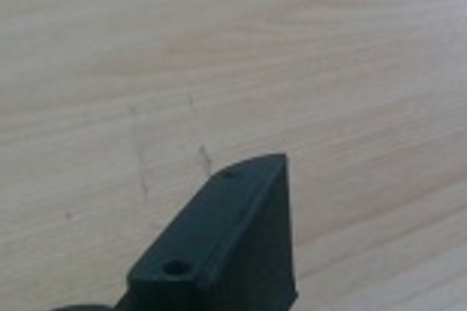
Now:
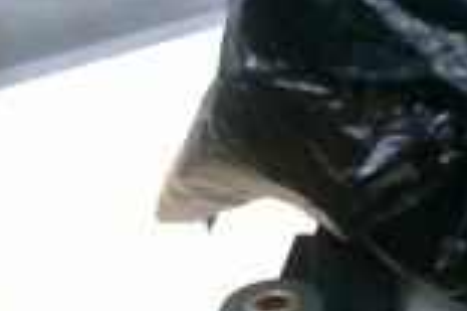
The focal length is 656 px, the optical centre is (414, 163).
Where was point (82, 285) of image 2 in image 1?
out of view
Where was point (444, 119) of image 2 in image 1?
out of view
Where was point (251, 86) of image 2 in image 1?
moved
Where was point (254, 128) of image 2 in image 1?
out of view
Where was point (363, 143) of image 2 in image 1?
out of view
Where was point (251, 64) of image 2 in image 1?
out of view
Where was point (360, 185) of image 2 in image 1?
out of view
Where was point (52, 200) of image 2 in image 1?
out of view
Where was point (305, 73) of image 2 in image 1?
out of view
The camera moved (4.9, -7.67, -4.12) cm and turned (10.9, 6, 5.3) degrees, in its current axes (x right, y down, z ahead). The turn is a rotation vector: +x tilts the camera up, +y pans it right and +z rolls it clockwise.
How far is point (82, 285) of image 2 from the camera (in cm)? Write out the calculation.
Match in image 1: out of view, so can't triangulate
Depth ≈ 32.0 cm
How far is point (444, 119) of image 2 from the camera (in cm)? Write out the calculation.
Match in image 1: out of view, so can't triangulate
Depth ≈ 6.6 cm
